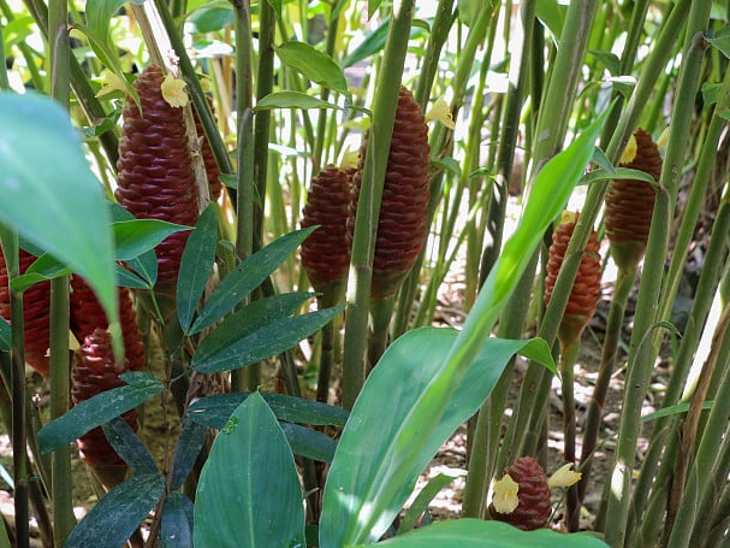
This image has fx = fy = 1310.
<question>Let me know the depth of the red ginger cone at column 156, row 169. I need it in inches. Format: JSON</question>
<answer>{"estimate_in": 36.0}</answer>
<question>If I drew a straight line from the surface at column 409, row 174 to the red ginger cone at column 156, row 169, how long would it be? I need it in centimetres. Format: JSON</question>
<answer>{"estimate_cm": 18.5}</answer>
